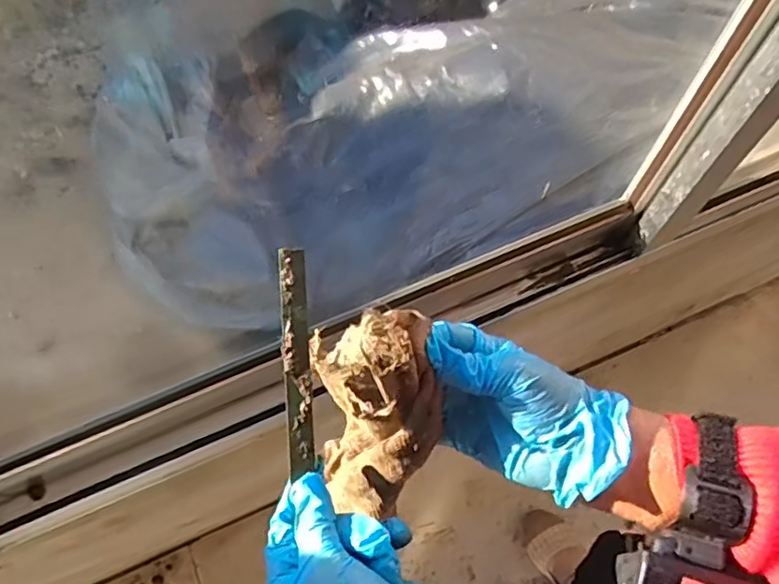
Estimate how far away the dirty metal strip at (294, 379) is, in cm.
37.0
